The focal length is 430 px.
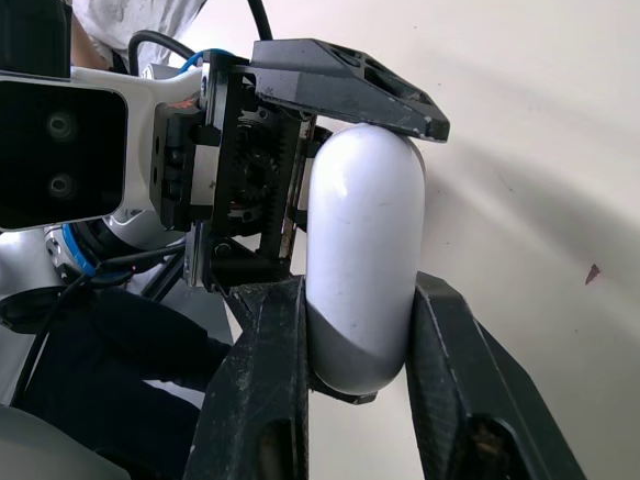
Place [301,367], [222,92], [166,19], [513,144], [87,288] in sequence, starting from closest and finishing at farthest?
[301,367], [222,92], [513,144], [87,288], [166,19]

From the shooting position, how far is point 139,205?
151mm

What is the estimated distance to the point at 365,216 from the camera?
7.3 centimetres

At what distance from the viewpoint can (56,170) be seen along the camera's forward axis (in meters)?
0.12

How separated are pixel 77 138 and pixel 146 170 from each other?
0.03 m

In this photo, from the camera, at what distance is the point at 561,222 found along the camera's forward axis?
15.6 centimetres

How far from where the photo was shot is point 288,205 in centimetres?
14.7

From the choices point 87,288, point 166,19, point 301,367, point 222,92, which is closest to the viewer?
point 301,367

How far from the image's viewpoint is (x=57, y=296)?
0.979ft

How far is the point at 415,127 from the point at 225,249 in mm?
90

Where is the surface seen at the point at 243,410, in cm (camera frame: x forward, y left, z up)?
(5.8, 1.1, -2.3)

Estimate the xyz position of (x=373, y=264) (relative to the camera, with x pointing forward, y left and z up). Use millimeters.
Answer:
(74, -9, -4)

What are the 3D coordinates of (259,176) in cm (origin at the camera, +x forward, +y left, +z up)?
(14.5, 2.0, 2.1)

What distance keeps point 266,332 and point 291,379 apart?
1.1cm

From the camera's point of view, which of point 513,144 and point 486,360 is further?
point 513,144

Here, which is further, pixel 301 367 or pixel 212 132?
pixel 212 132

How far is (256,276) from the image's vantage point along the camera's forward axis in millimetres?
153

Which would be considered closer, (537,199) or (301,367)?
(301,367)

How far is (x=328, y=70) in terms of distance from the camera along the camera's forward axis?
9.0cm

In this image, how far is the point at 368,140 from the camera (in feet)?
0.25

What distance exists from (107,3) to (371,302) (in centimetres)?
127.0

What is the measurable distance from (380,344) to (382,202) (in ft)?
0.08
